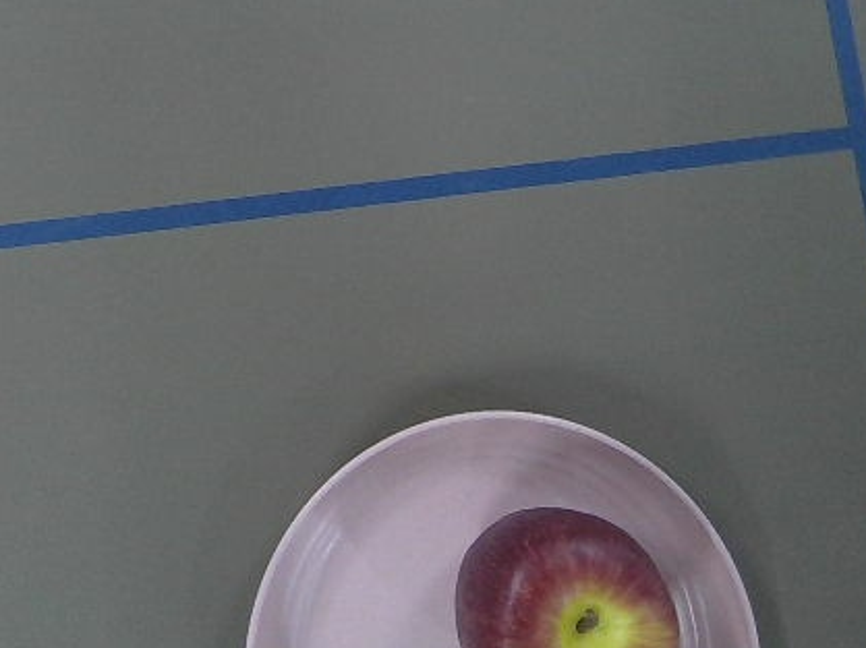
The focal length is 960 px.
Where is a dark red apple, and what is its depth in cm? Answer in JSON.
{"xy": [562, 601], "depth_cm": 32.8}
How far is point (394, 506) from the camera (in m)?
0.394
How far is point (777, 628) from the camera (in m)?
0.400
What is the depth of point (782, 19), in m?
0.429
